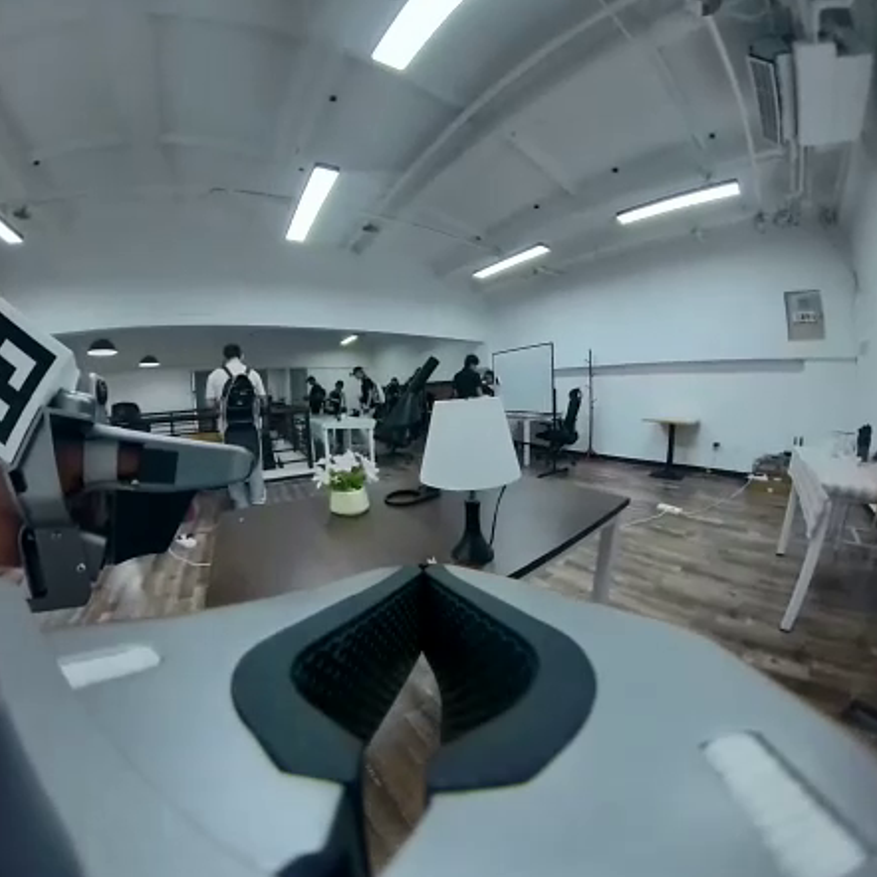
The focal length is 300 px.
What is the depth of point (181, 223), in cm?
268.0
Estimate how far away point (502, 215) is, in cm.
329.4
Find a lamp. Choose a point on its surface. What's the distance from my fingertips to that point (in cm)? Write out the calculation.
Where the fingertips would meet: at (413, 562), depth ≈ 10.7 cm
Lamp: at (471, 455), depth ≈ 55.8 cm
Forward = object depth - fingertip depth = 55.8 - 10.7 = 45.1 cm
Right of the fingertips ≈ 8.1 cm
Down from the fingertips ≈ 1.0 cm
Total distance = √(forward² + right² + down²) = √(45.1² + 8.1² + 1.0²) = 45.8 cm
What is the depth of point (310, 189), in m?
1.87
